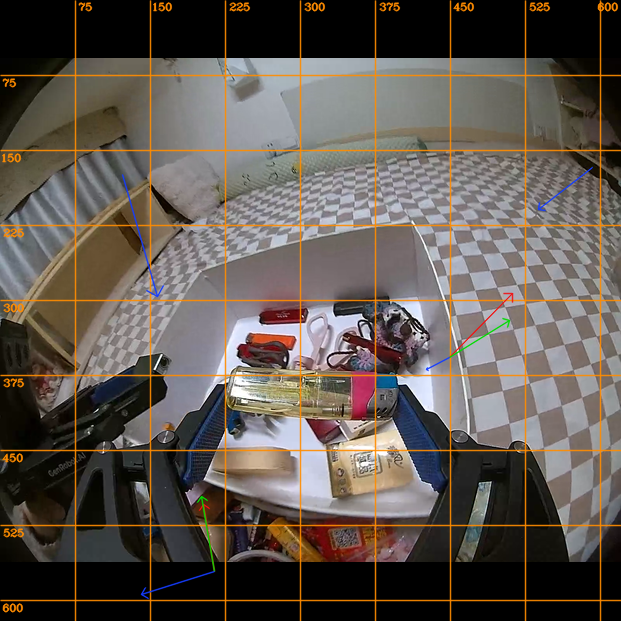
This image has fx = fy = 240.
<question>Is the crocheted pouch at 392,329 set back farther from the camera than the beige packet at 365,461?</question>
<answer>yes</answer>
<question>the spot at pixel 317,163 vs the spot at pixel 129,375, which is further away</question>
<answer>the spot at pixel 317,163</answer>
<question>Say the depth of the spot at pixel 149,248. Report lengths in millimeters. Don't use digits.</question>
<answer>eight hundred ninety millimetres</answer>
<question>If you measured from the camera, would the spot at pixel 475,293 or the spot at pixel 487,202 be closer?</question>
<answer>the spot at pixel 475,293</answer>
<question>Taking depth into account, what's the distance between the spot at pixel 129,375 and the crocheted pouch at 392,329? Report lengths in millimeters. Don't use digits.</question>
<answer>two hundred seventy millimetres</answer>
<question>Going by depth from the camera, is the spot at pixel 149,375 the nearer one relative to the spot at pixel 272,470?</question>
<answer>yes</answer>
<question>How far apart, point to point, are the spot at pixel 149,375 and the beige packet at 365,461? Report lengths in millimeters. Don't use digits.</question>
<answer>one hundred eighty-four millimetres</answer>
